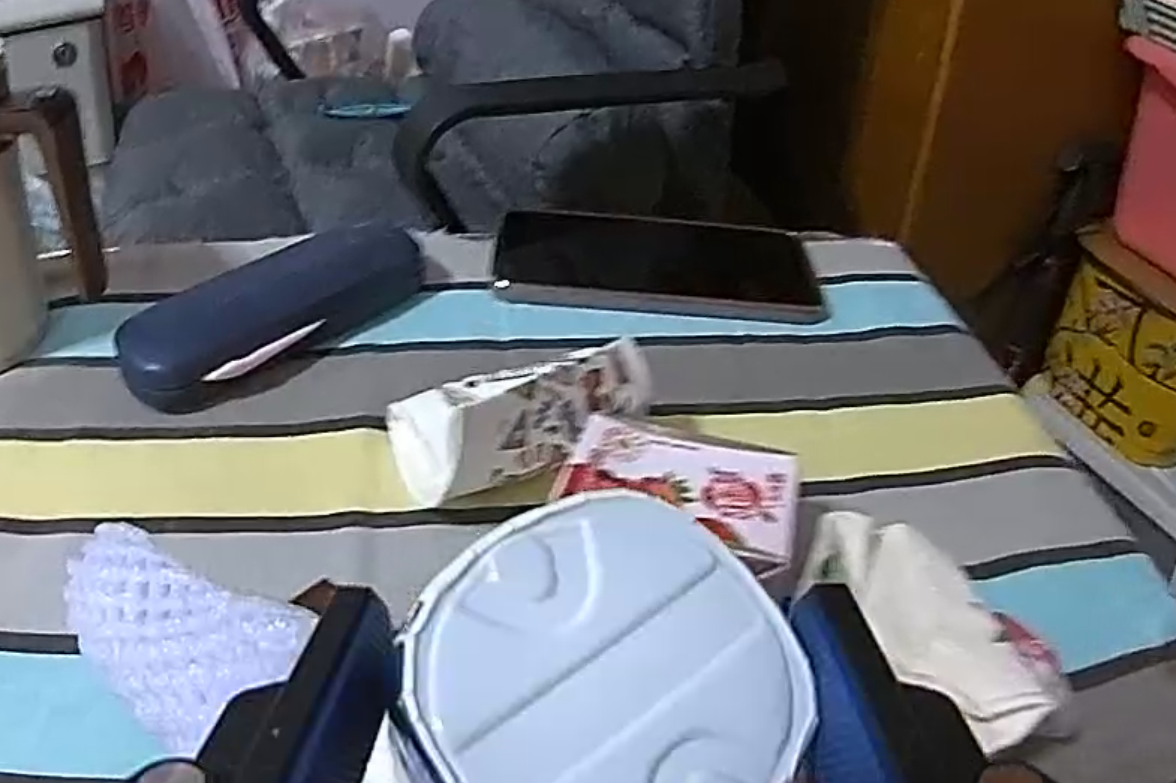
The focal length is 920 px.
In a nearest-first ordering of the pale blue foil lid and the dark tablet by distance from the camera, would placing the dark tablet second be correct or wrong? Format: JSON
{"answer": "correct"}
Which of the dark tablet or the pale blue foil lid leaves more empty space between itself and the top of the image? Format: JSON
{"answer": "the pale blue foil lid"}
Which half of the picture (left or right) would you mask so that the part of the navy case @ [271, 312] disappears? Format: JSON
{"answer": "left"}
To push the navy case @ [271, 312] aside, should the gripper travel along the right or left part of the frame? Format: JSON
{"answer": "left"}
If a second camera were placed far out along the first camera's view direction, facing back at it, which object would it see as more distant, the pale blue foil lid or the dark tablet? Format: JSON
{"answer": "the pale blue foil lid"}
